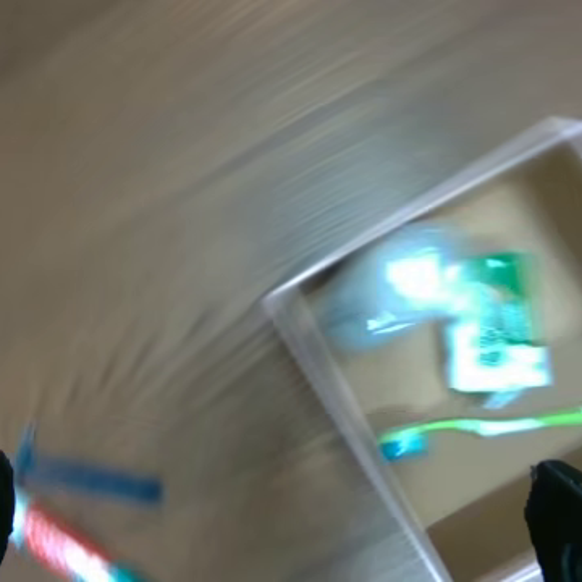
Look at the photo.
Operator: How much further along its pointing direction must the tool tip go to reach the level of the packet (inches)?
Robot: 9.6
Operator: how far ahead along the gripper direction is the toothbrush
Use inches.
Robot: 8.5
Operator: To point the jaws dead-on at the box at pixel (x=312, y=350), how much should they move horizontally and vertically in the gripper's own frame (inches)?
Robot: right by 1.1 / down by 5.3
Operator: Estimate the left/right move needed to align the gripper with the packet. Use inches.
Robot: right by 5.9
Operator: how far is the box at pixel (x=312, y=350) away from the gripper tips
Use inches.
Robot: 11.5
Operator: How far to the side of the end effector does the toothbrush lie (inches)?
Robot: right by 6.6
